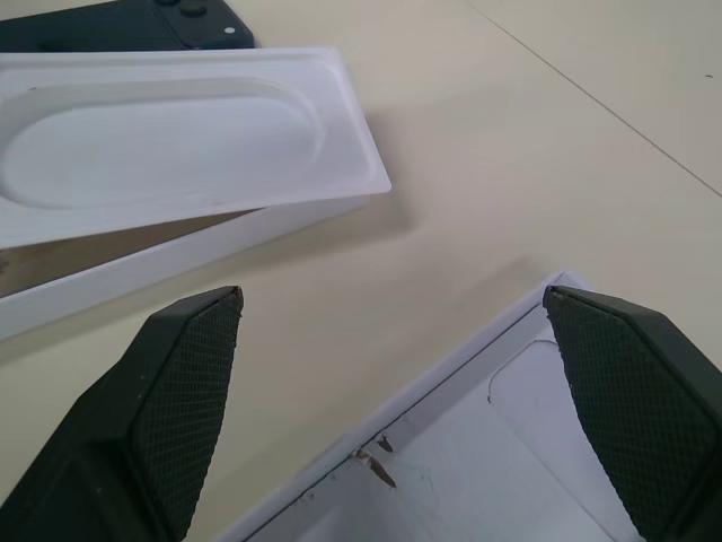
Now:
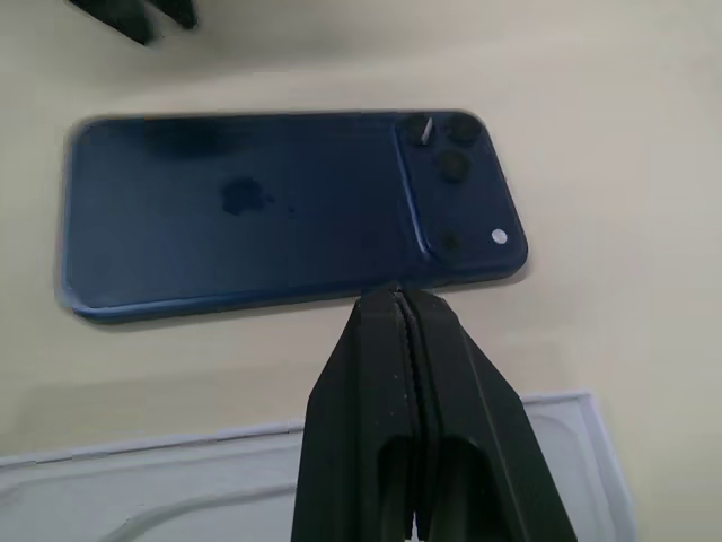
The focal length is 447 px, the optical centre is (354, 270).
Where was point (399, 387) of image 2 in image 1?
on the gripper
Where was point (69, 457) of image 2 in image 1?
out of view
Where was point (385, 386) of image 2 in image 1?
on the gripper
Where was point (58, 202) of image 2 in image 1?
out of view
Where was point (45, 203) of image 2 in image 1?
out of view
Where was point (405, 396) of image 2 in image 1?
on the gripper
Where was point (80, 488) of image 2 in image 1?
out of view
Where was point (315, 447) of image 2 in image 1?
on the gripper
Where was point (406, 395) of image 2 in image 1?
on the gripper
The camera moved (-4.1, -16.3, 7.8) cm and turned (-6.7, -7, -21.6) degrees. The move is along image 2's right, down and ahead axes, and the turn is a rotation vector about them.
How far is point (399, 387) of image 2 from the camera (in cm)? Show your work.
In image 1: it moves with the camera, so can't triangulate
Depth by eye ≈ 6.4 cm
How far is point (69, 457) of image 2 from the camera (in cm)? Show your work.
In image 1: out of view, so can't triangulate
Depth by eye ≈ 12.3 cm
